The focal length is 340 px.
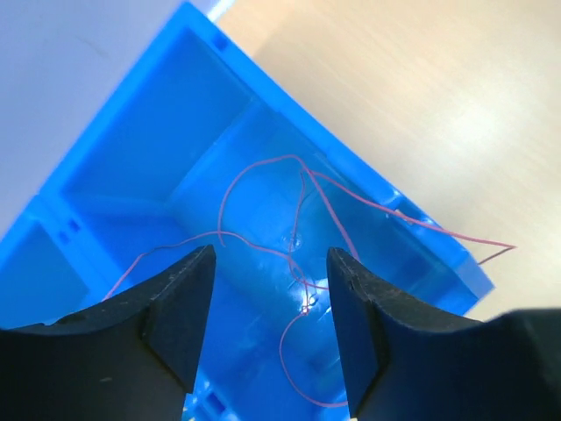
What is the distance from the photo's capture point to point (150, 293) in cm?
9.2

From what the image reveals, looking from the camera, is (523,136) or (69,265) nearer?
(523,136)

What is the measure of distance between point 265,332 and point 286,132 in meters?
0.162

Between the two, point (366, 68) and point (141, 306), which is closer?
point (141, 306)

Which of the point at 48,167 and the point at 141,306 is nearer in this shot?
the point at 141,306

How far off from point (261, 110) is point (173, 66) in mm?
97

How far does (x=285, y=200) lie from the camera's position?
0.936 ft

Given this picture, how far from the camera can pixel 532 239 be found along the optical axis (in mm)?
240

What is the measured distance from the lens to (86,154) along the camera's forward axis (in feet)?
0.690

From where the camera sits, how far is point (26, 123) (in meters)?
0.263

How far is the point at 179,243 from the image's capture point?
0.923ft

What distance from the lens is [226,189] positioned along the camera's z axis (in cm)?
30.0

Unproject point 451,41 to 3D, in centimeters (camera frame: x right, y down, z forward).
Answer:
(12.8, -13.2, 25.8)

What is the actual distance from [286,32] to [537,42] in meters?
0.189

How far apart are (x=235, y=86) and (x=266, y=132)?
4.6 cm

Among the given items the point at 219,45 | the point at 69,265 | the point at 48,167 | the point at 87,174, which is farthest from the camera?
the point at 48,167

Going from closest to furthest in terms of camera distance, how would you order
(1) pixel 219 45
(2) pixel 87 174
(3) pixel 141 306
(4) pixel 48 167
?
(3) pixel 141 306
(1) pixel 219 45
(2) pixel 87 174
(4) pixel 48 167

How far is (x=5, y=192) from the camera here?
0.295m

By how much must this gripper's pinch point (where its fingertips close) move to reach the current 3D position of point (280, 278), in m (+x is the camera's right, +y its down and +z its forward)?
(0.004, 0.036, 0.135)

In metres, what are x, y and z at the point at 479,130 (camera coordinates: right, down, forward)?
(0.145, -0.063, 0.251)

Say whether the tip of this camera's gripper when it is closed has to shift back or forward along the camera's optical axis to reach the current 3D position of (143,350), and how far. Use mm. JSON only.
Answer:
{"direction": "back", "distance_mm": 74}

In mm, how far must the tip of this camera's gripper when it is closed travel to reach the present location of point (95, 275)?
121

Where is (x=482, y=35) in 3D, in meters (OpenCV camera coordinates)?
(0.149, -0.134, 0.252)

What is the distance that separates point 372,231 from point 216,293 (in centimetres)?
12.9

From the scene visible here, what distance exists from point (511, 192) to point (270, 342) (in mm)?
208

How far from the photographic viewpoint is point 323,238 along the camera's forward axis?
0.276 meters

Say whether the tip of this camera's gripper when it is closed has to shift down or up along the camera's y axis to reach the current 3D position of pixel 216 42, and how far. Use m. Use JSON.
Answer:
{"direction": "up", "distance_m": 0.112}
